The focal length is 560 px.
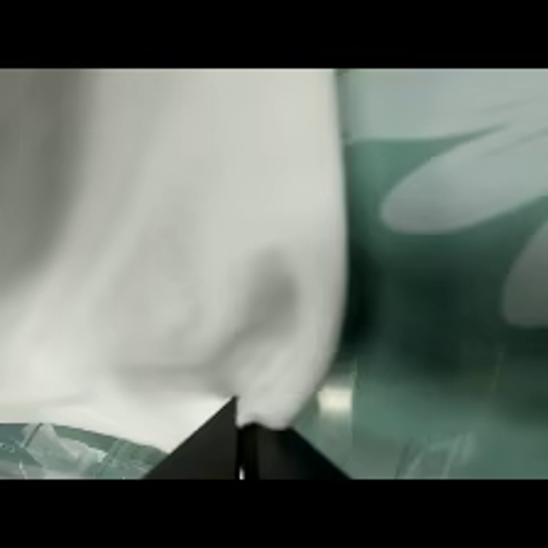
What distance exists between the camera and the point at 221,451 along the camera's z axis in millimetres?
148
